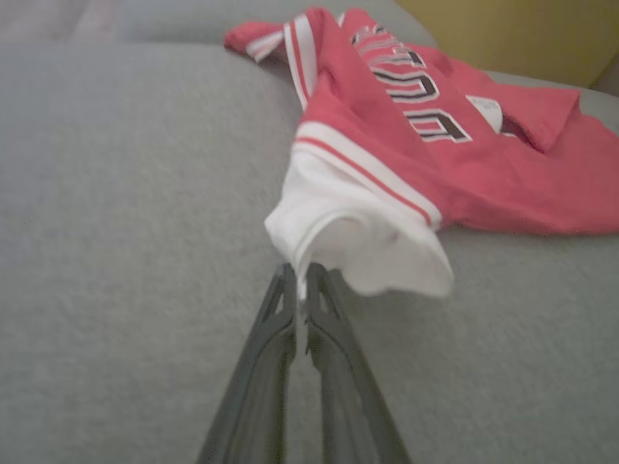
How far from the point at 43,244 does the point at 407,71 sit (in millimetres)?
239

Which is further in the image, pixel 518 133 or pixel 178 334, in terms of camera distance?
pixel 518 133

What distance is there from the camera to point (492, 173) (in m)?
0.194

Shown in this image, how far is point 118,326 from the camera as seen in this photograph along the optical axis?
0.111 metres

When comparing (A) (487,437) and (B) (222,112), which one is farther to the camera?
(B) (222,112)

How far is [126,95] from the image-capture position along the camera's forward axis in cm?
20.4

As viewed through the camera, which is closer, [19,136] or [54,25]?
[19,136]

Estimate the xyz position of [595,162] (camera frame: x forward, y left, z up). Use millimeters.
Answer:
(256, -232, 57)

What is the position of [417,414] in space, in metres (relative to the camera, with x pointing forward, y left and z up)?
(0.115, -0.040, -0.068)

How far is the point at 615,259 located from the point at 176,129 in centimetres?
27.7

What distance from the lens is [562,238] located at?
0.189 metres

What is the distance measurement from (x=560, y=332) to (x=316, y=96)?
168 mm

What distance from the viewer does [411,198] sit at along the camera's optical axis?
151 millimetres

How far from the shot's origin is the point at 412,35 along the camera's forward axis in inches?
22.42

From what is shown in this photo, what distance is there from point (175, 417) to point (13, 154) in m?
0.157

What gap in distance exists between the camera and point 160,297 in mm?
120

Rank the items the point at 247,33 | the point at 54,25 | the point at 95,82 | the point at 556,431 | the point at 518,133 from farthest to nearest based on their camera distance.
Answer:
the point at 54,25 → the point at 247,33 → the point at 518,133 → the point at 95,82 → the point at 556,431

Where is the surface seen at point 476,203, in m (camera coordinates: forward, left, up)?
(0.164, -0.086, 0.014)

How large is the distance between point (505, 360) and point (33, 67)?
34.0cm

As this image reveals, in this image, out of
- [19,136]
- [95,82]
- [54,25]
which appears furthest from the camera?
[54,25]

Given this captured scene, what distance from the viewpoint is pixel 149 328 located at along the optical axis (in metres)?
0.113

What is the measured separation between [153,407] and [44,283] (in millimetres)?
66

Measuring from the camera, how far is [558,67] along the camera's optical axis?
1.912 ft
